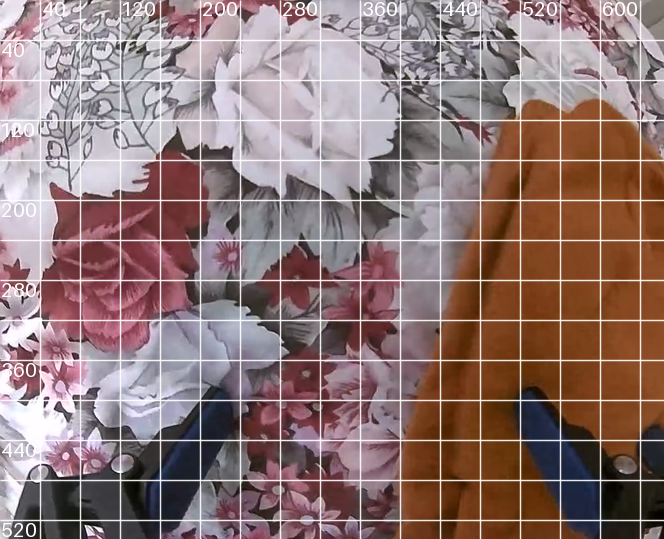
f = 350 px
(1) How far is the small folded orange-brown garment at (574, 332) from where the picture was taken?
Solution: The picture puts the small folded orange-brown garment at (574, 332) at a depth of 10.1 cm.
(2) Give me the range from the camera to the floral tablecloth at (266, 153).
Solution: In camera coordinates, the floral tablecloth at (266, 153) has a depth of 11.0 cm.
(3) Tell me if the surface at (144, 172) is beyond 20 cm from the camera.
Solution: nope
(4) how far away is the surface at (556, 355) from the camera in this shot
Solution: The surface at (556, 355) sits 10.2 cm from the camera.
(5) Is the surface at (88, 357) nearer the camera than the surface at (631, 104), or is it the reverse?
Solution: Between the surface at (88, 357) and the surface at (631, 104), the one more in the foreground is the surface at (88, 357).
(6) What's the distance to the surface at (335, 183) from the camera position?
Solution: The estimated depth of the surface at (335, 183) from the camera is 11.4 cm.
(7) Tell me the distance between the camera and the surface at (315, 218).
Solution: By my estimate, the surface at (315, 218) is 11.4 cm from the camera.
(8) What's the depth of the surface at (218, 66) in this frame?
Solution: Measured from the camera, the surface at (218, 66) is 10.6 cm away.
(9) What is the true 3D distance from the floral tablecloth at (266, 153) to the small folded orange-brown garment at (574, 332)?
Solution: The floral tablecloth at (266, 153) and the small folded orange-brown garment at (574, 332) are 12.6 cm apart.
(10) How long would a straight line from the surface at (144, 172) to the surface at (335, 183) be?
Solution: The direct distance between the surface at (144, 172) and the surface at (335, 183) works out to 6.8 cm.
